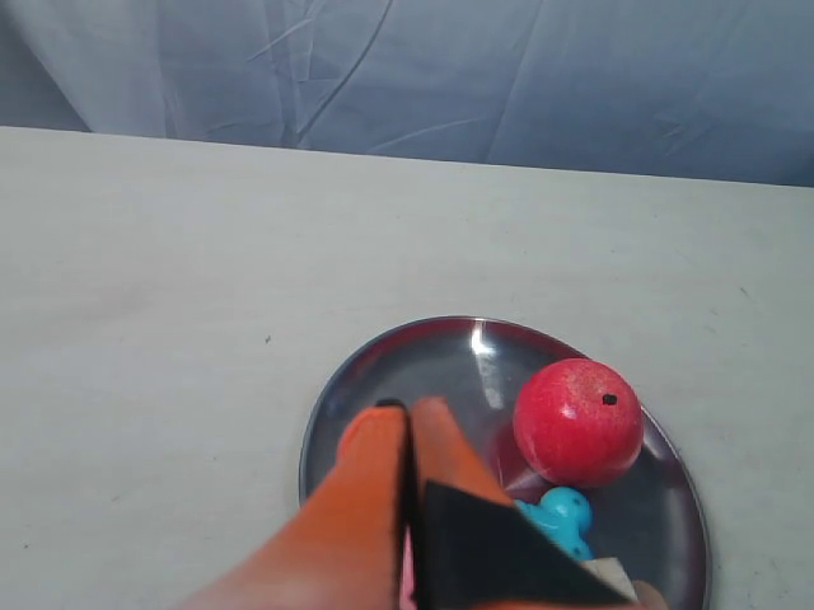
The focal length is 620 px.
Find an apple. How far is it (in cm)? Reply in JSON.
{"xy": [578, 422], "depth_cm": 36.6}
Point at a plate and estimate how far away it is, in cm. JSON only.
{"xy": [473, 361], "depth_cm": 45.8}
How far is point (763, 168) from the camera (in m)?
0.88
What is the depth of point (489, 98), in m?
0.76
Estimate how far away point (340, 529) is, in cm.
7.4
